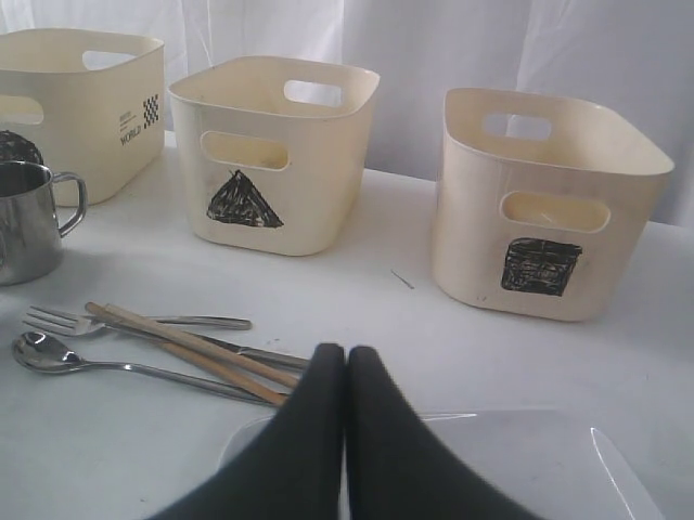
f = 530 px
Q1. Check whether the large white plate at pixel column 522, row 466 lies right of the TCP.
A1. Yes.

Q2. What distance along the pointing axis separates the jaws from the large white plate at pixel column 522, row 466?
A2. 0.155 m.

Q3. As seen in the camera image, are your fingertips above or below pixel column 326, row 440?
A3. Above.

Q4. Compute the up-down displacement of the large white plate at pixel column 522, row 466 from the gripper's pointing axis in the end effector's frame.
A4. Down: 0.173 m.

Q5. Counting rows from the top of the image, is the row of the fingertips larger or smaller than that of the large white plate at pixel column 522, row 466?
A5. Smaller.

